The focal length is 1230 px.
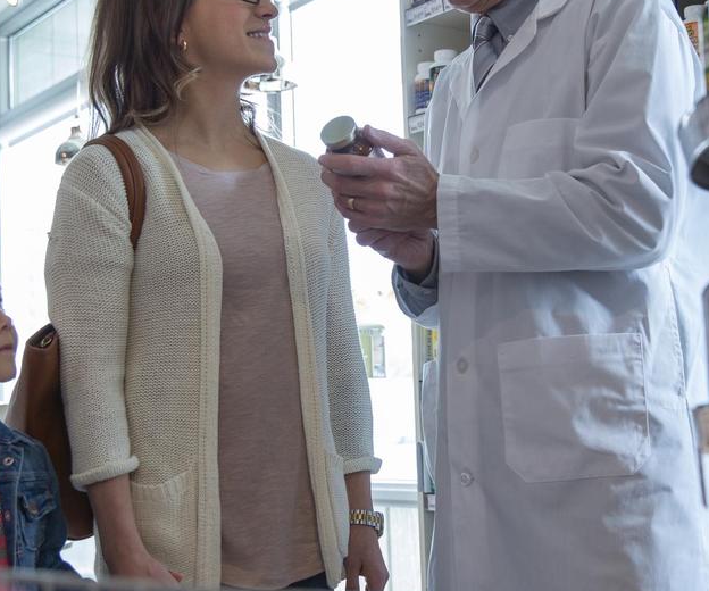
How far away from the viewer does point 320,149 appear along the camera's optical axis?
5183 millimetres

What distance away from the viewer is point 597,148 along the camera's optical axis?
5.40ft

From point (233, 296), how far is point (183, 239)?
12 cm

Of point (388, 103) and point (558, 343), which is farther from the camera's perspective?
point (388, 103)

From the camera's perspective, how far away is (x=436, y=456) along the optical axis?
189cm

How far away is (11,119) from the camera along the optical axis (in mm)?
7880

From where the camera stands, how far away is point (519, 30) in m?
1.90

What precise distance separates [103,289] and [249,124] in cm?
46

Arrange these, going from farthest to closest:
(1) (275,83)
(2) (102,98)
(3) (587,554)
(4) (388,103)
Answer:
(4) (388,103) → (1) (275,83) → (2) (102,98) → (3) (587,554)

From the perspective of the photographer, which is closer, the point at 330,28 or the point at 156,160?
the point at 156,160

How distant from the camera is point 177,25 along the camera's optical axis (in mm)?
1924

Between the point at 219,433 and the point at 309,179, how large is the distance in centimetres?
46

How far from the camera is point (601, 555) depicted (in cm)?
166

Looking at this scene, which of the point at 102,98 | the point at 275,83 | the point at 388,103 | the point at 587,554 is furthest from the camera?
the point at 388,103

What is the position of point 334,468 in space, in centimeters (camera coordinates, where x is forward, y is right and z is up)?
(185, -3, -26)

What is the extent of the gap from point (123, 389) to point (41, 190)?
20.7ft

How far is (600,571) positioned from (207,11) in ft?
3.37

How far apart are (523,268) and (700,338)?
1.13ft

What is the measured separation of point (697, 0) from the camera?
2.90m

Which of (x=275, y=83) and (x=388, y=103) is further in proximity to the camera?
(x=388, y=103)

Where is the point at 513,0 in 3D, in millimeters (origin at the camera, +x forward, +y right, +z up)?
(1939, 250, 465)

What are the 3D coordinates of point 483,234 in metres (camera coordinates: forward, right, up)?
(1.66, 0.17, 0.08)

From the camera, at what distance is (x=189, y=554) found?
68.0 inches
